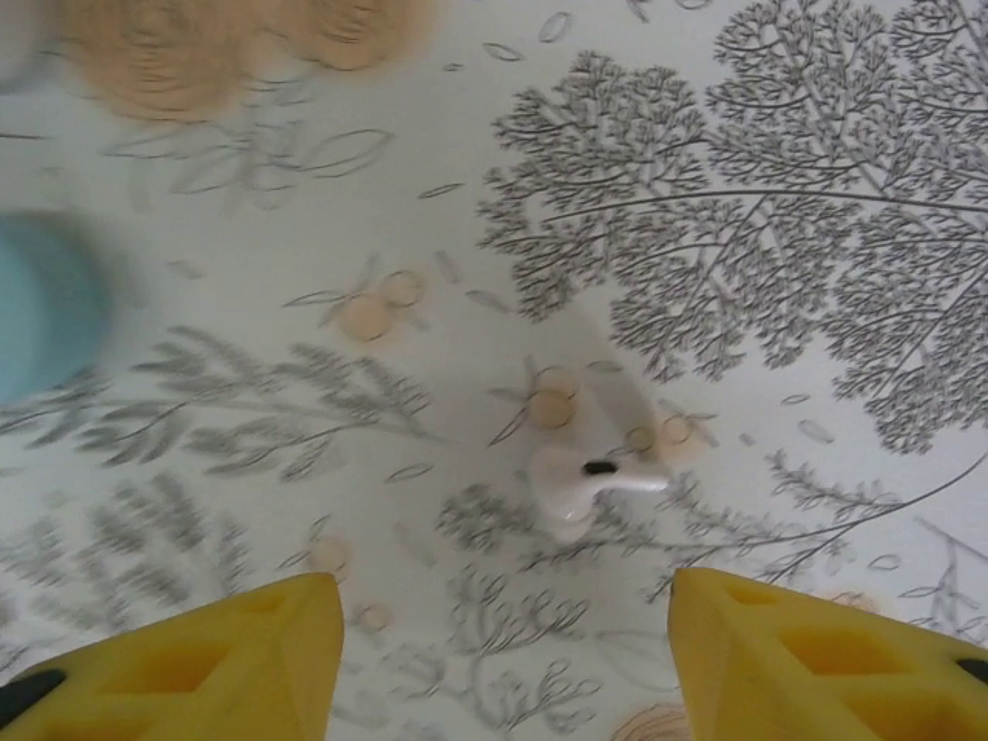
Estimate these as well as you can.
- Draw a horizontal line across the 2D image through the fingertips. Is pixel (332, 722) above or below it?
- below
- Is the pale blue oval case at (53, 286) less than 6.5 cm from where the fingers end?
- no
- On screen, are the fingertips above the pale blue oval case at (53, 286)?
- no
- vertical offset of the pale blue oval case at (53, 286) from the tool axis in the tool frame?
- 3.6 cm up
